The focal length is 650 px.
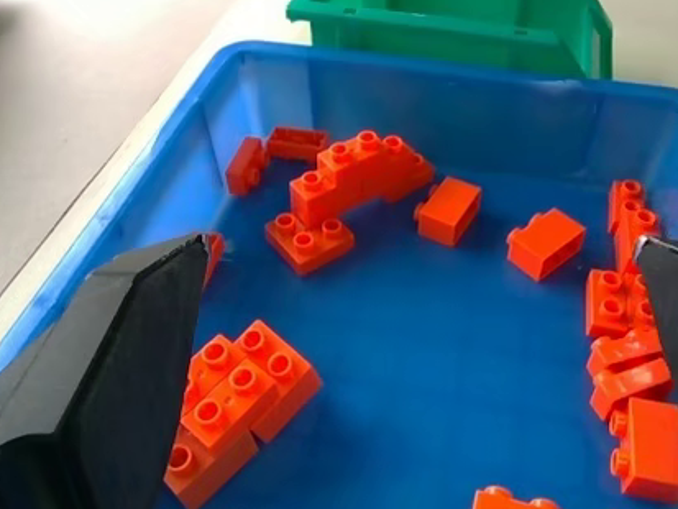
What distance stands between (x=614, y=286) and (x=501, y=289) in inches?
1.74

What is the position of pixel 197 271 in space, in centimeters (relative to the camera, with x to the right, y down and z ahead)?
(-2.0, 0.2, 9.5)

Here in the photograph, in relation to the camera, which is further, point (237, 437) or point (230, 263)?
point (230, 263)

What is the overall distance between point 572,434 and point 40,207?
0.835 feet

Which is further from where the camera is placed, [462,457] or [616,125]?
[616,125]

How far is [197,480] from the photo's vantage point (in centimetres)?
20.1

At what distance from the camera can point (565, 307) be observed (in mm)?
257

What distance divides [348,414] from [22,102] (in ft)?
0.944

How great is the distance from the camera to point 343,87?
306 millimetres

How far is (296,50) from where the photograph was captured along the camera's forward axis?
0.303 m

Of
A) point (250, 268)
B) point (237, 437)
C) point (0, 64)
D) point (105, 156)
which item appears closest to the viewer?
point (237, 437)

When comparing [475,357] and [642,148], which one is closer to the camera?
[475,357]

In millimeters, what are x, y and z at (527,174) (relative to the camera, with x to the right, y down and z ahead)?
(92, -39, 311)

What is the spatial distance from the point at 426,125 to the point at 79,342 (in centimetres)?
26.0

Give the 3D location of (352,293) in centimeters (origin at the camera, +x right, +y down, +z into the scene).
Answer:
(0.6, 1.6, 26.9)

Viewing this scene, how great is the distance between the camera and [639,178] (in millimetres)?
291

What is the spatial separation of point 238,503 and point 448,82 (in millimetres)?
196

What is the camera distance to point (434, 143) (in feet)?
1.024

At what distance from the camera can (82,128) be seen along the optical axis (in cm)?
35.5

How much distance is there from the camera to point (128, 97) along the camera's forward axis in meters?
0.373

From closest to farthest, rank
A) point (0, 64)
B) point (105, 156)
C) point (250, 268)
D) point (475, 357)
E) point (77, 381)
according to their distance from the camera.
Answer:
point (77, 381) < point (475, 357) < point (250, 268) < point (105, 156) < point (0, 64)

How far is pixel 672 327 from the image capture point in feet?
0.284

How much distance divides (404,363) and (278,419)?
53 millimetres
